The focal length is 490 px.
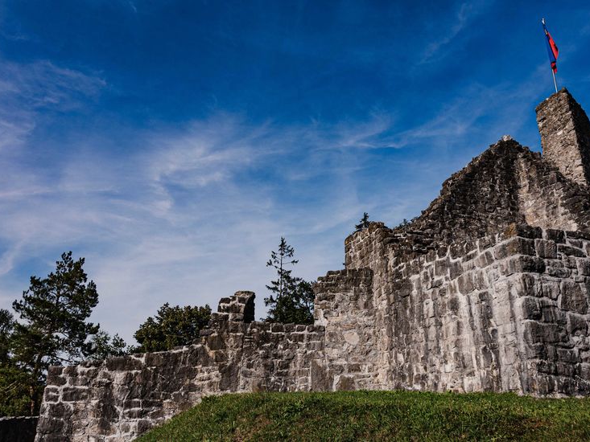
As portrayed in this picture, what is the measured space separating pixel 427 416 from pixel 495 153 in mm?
10436

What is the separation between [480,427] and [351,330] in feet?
20.8

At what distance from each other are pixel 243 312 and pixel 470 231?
682cm

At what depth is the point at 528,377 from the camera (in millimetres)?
7726

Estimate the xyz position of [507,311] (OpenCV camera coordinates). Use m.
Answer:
(3.63, 1.55, 8.31)

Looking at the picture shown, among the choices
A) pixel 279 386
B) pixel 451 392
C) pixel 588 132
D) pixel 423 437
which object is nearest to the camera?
pixel 423 437

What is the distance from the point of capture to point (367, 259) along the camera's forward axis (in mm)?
13599

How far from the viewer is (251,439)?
766 cm

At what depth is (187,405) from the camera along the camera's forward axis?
39.1 feet

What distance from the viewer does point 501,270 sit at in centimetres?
859

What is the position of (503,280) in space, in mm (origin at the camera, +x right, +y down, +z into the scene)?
(3650, 1052, 8512)

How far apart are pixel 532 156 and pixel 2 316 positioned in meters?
82.7

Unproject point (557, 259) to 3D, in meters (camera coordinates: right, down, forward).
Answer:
(4.55, 0.67, 8.43)

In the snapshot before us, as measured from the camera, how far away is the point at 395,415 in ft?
23.9

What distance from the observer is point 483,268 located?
9090mm

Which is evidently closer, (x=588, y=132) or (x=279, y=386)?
(x=279, y=386)

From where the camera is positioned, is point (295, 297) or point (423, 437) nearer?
point (423, 437)

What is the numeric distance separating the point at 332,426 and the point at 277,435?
88cm

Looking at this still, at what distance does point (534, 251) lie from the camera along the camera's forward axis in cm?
835

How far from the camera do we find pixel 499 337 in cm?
843

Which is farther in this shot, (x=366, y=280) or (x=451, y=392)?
(x=366, y=280)

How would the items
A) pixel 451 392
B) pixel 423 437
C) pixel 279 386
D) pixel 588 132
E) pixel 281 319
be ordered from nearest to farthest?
1. pixel 423 437
2. pixel 451 392
3. pixel 279 386
4. pixel 588 132
5. pixel 281 319

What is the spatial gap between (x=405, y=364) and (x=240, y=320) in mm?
4241
